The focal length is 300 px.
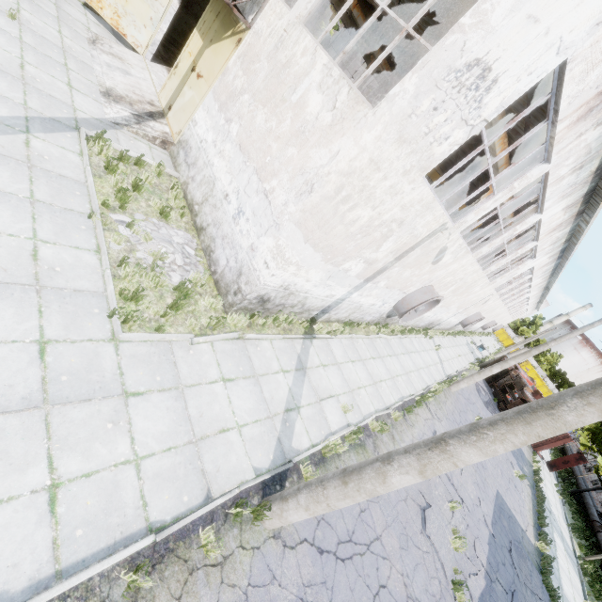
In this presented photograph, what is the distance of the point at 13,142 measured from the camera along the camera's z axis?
6.04m

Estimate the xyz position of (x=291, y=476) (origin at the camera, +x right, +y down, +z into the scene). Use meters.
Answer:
(-0.21, 3.71, 6.36)

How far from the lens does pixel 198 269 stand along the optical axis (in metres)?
7.46

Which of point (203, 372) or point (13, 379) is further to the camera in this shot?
point (203, 372)

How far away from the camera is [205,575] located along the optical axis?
14.1 feet

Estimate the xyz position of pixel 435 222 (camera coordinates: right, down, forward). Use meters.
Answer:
(3.58, -2.10, 8.03)

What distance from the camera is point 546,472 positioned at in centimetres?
2602

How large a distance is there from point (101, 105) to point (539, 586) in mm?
23366

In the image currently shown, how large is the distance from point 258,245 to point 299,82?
12.7 feet

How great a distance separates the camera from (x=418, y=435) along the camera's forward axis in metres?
11.9

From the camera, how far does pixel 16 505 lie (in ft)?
11.2

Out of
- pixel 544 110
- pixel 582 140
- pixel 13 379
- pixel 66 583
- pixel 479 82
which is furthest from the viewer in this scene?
pixel 544 110

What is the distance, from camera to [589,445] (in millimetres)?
31156

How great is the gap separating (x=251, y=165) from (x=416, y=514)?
35.5 feet

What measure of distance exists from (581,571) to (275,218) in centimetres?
2653

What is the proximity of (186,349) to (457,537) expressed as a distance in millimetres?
10351

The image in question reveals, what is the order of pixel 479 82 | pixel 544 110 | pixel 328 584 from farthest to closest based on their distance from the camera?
pixel 544 110
pixel 328 584
pixel 479 82

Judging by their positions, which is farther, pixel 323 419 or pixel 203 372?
pixel 323 419

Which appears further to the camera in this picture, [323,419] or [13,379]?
[323,419]

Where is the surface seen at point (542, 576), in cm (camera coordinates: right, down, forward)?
(1036, 1182, 1293)

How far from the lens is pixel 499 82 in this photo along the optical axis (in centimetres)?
471

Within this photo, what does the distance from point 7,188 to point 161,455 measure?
5.45m

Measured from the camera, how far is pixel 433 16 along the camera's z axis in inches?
537
